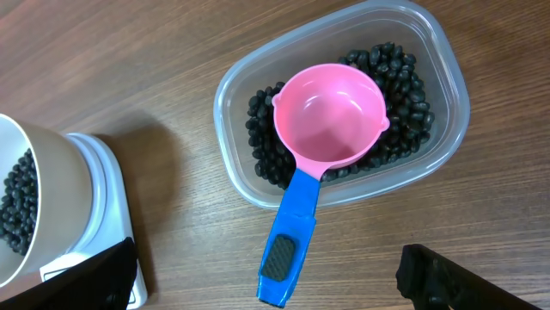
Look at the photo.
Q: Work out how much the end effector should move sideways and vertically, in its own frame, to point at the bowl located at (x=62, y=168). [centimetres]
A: To line the gripper up with the bowl located at (x=62, y=168) in its own frame, it should move 20.2 centimetres left and 5.1 centimetres down.
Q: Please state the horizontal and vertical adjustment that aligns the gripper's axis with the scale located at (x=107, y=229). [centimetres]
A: Move the gripper 18.7 centimetres left and 13.6 centimetres down.
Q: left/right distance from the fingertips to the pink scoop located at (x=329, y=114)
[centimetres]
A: Maybe 4.4 centimetres right.
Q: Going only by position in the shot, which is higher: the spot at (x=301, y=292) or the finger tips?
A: The finger tips are higher in the shot.
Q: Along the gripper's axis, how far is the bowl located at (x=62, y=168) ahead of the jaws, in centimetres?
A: That'd be 16.2 centimetres.
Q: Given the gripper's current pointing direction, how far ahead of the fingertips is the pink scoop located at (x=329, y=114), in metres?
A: 0.138 metres along the approach axis.
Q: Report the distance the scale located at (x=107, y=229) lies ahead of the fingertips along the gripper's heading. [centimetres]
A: 17.7 centimetres more.
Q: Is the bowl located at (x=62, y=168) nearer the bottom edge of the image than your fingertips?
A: No.
